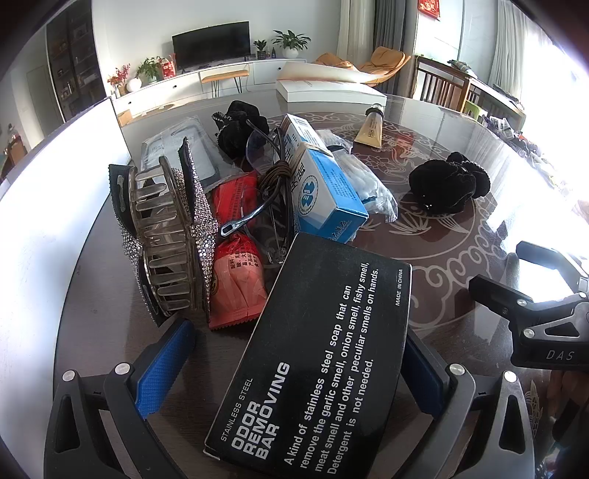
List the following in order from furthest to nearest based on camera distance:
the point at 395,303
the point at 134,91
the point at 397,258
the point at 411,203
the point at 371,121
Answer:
the point at 134,91 → the point at 371,121 → the point at 411,203 → the point at 397,258 → the point at 395,303

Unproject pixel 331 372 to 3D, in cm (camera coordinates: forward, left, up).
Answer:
(7.0, -1.4, -3.9)

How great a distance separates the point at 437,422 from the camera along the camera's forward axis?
1.69 inches

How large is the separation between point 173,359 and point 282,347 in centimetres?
5.3

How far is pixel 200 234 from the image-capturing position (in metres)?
0.10

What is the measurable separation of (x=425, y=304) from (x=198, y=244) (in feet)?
0.45

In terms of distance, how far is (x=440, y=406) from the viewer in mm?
53

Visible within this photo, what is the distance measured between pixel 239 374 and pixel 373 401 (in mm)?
47

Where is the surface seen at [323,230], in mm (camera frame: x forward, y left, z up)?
(113, -17, 13)

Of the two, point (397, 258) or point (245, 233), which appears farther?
point (397, 258)

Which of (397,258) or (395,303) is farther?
(397,258)

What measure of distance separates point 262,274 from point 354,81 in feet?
1.48

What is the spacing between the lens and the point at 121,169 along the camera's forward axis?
0.260 feet

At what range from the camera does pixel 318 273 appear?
92 millimetres

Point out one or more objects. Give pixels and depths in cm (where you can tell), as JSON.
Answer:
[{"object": "tall white panel", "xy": [55, 221]}, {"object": "blue carton", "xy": [327, 191], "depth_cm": 11.0}, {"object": "black box", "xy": [317, 361], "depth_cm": 7.2}]

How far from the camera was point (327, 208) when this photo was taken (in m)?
0.11

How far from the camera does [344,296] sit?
8.6cm

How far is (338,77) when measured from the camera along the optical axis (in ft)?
1.11
